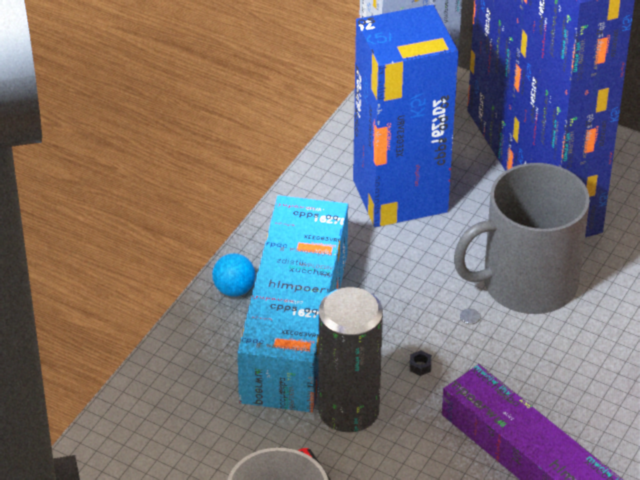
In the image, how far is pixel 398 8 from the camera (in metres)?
2.037

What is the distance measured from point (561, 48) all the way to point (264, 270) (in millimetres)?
325

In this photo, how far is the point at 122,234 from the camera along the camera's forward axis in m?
3.100

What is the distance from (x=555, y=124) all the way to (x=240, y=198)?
4.111 ft

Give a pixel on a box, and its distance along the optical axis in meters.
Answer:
[291,303], 1.884 meters

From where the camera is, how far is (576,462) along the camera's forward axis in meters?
1.799

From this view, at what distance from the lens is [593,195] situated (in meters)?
2.000

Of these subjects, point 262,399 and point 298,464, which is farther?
point 262,399

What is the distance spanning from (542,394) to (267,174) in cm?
133.8

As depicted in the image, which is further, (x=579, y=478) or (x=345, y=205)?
(x=345, y=205)

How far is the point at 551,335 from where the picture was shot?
1.950 m

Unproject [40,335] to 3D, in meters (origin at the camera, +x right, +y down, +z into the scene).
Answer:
(-0.382, 0.131, 2.962)

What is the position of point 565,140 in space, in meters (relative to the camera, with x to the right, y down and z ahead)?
(0.219, -0.089, 1.934)

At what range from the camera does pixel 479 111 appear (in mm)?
2129

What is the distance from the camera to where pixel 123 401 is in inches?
74.53

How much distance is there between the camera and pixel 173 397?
1897 millimetres

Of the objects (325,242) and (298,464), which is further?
(325,242)

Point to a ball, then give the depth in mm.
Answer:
(233, 274), 1955 mm

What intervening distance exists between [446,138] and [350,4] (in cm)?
150.9
